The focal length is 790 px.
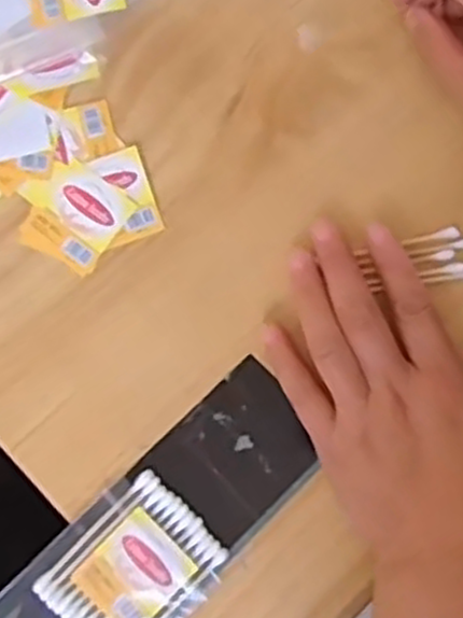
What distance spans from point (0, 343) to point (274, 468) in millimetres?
142

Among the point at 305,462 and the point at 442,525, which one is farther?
the point at 305,462

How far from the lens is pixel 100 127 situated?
1.266 feet

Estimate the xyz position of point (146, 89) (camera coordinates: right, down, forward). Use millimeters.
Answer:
(-41, -106, 382)

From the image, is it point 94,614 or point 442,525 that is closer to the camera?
point 442,525

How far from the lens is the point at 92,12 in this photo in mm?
370

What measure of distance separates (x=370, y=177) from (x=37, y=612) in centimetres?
24.7

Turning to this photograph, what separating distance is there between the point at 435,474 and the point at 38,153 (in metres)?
0.235

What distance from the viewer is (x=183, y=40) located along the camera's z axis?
37.9cm

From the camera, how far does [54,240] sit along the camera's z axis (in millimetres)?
389

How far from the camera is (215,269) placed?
38.3cm

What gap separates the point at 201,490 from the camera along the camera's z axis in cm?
38.1

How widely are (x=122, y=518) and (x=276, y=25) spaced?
24.3cm

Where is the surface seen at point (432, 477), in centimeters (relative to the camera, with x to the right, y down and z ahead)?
(8.4, 7.0, 33.4)

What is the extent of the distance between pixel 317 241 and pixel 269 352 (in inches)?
2.19

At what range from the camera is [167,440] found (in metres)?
0.384

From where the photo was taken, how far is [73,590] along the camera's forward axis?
388 mm

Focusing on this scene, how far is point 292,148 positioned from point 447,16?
0.098m

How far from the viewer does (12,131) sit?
1.278 feet

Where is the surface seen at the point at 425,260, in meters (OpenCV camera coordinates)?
(0.091, -0.023, 0.366)

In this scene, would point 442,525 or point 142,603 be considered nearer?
point 442,525
